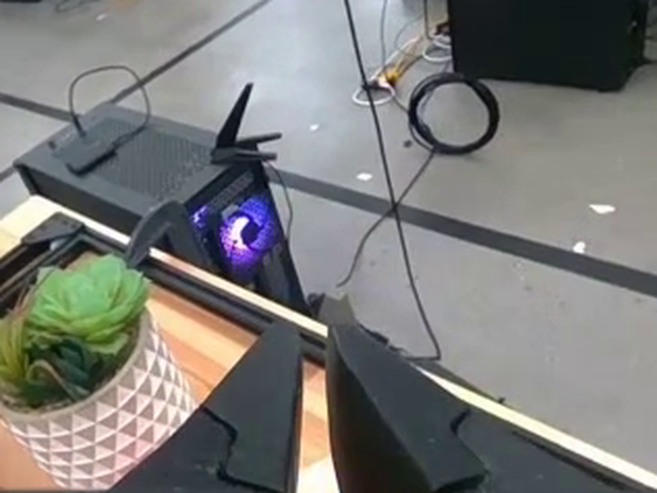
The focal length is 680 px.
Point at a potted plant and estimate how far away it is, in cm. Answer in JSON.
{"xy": [88, 394], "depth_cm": 45.6}
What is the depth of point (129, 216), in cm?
118.3
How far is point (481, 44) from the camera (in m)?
2.447
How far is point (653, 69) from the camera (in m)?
2.320
